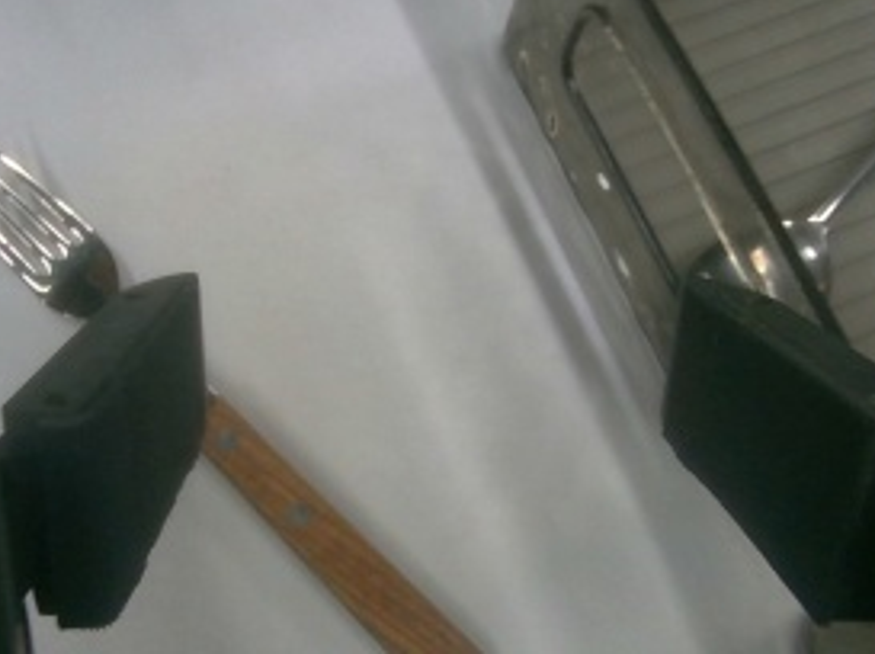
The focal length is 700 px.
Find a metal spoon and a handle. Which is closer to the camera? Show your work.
Metal spoon: pixel (809, 229), depth ≈ 21.0 cm
Handle: pixel (373, 591), depth ≈ 18.0 cm
Depths: 18.0 < 21.0
Closer: handle
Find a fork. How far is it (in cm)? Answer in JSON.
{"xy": [43, 242], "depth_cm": 20.9}
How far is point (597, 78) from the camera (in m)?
0.184
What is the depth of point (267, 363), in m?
0.200
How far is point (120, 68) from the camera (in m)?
0.226
